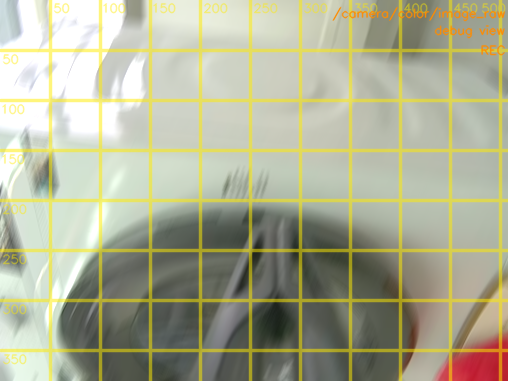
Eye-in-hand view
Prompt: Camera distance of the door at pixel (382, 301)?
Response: 49.7 cm

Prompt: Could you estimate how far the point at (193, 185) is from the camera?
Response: 44.4 cm

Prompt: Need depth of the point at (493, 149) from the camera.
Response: 49.0 cm

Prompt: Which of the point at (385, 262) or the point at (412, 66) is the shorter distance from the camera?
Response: The point at (385, 262)

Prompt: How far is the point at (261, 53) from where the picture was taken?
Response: 68.6 cm

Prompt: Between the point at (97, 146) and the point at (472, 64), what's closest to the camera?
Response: The point at (97, 146)

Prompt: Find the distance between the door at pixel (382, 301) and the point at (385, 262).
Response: 4.7 cm

